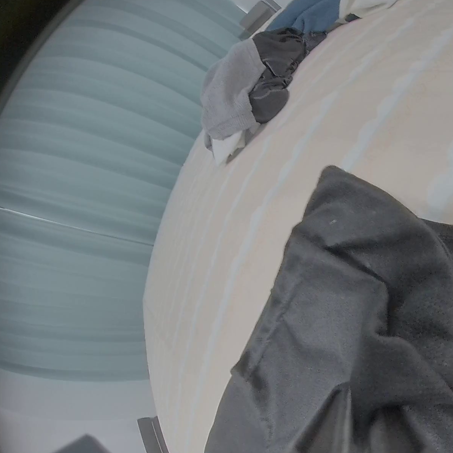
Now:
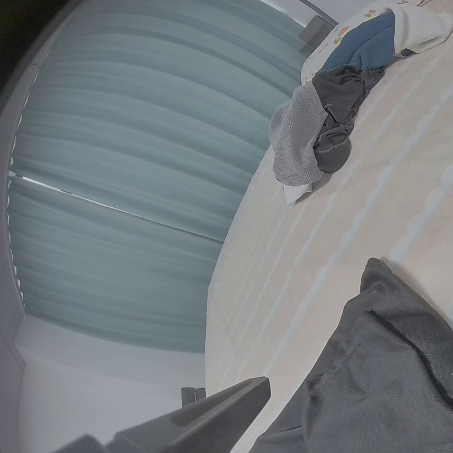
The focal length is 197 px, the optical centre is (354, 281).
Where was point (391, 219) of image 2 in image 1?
[338, 133]
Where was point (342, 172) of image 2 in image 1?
[279, 117]
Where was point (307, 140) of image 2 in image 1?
[242, 87]
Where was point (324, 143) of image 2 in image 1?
[260, 90]
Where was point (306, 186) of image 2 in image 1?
[238, 136]
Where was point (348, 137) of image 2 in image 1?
[286, 88]
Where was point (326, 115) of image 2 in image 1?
[264, 68]
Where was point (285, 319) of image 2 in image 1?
[217, 291]
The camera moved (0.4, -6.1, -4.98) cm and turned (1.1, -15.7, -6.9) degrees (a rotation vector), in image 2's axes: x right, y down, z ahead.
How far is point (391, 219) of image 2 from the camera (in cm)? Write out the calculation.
Same point in image 1: (338, 133)
Lens distortion: too large to triangulate
Depth ≈ 19.5 cm
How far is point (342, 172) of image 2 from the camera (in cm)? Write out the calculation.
Same point in image 1: (279, 117)
Lens distortion: too large to triangulate
Depth ≈ 28.2 cm
